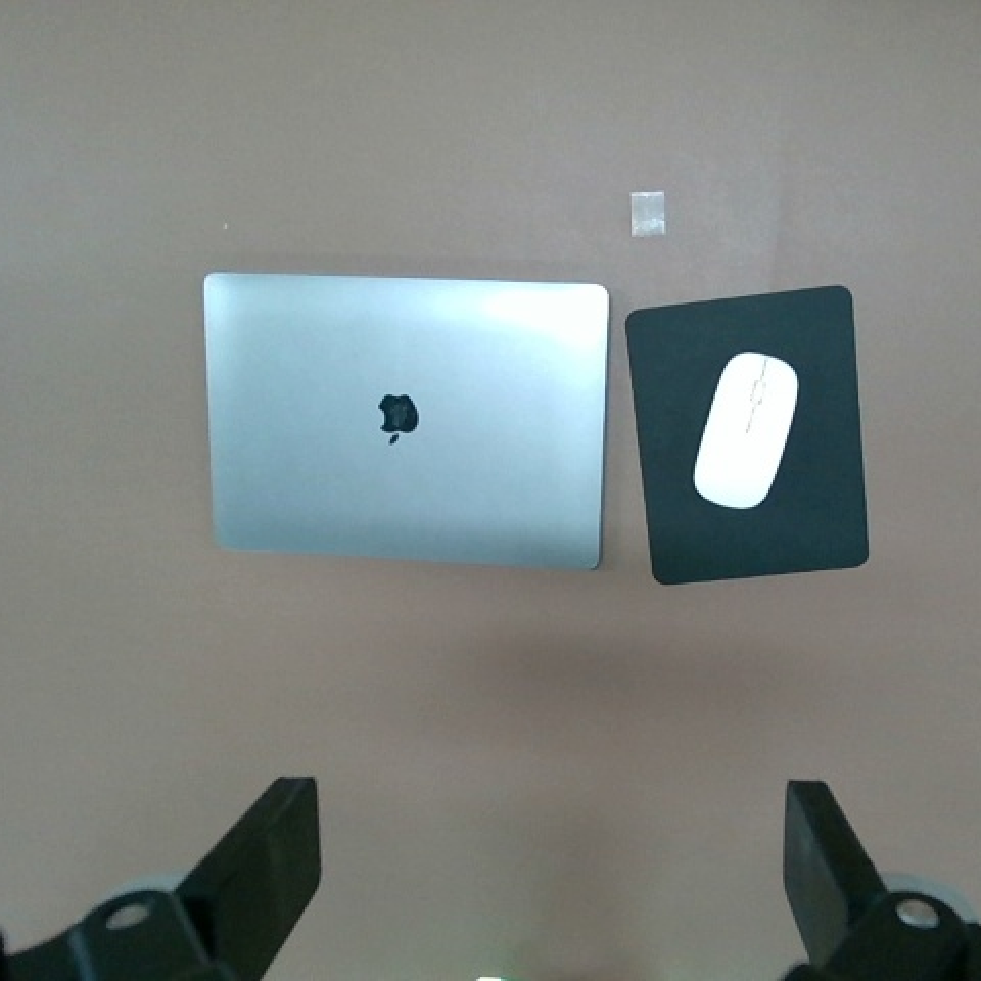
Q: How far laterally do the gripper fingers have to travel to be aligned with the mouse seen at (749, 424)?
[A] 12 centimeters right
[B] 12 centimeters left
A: [A] 12 centimeters right
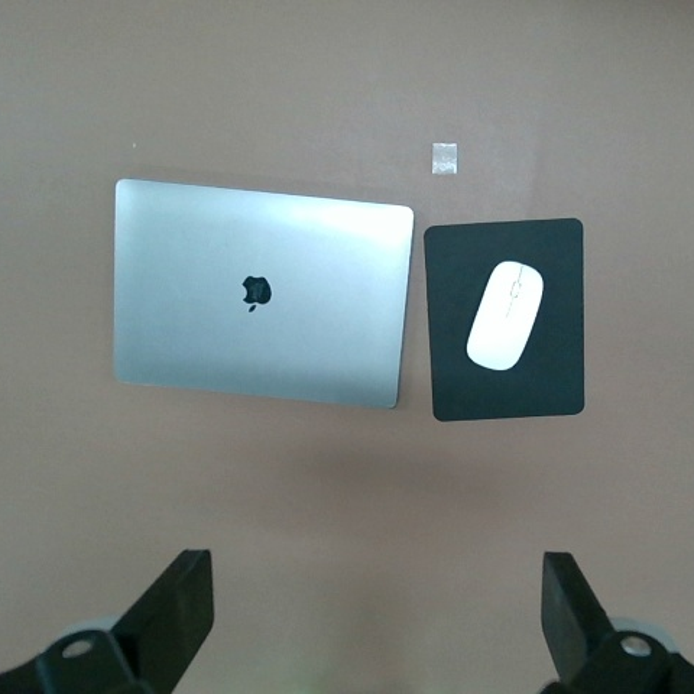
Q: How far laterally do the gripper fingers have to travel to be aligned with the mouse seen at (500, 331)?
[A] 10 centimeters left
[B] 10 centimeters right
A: [B] 10 centimeters right
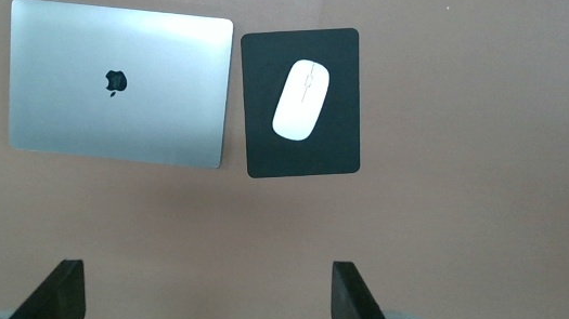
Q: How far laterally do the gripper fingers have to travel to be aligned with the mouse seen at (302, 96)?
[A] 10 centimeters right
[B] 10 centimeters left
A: [A] 10 centimeters right
